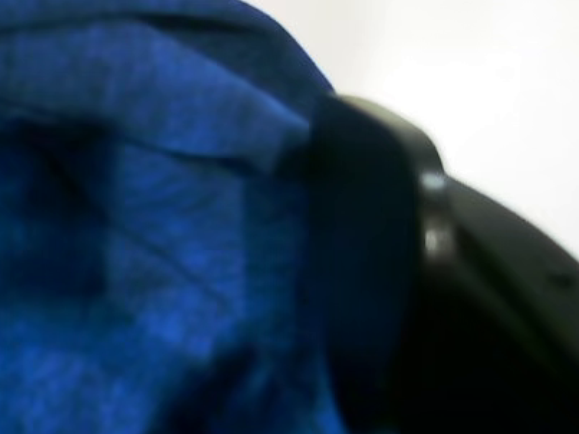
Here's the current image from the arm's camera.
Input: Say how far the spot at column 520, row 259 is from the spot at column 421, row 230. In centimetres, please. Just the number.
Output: 1.0
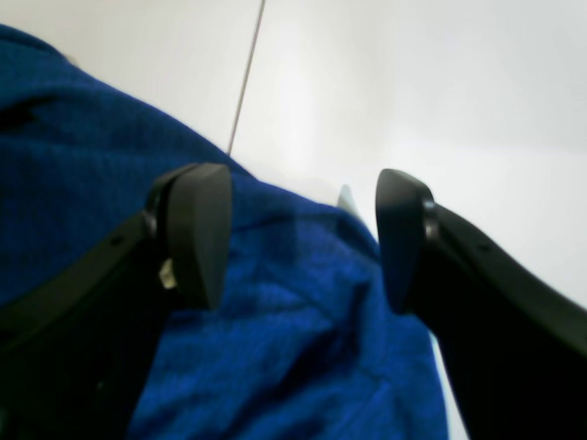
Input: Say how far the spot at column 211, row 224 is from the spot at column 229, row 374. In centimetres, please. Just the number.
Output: 10.0
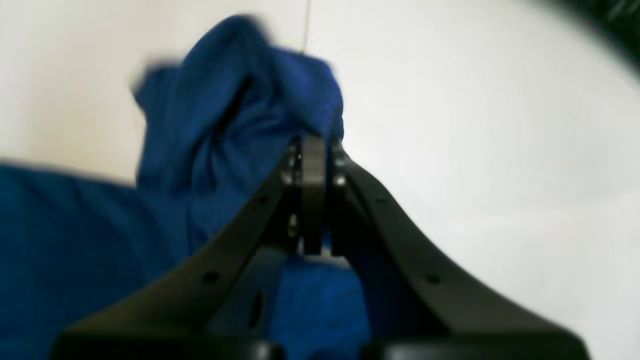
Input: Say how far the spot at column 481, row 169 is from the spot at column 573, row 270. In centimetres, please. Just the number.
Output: 9.6
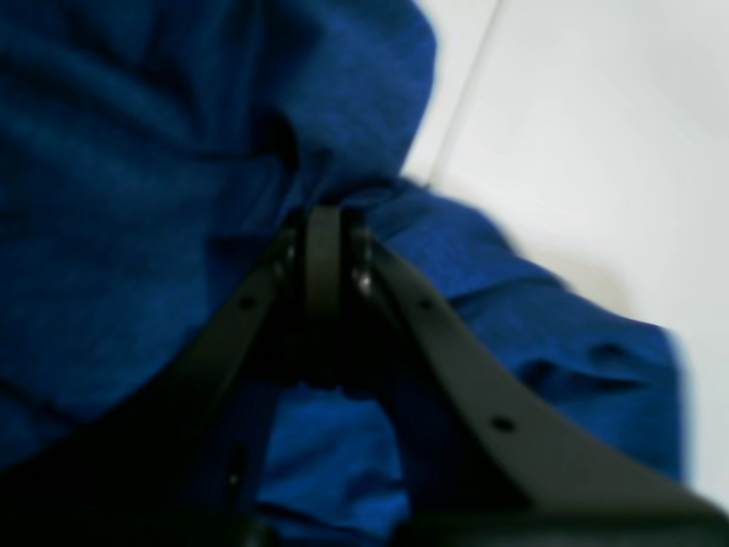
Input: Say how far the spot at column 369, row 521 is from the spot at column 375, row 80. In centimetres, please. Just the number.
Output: 14.6
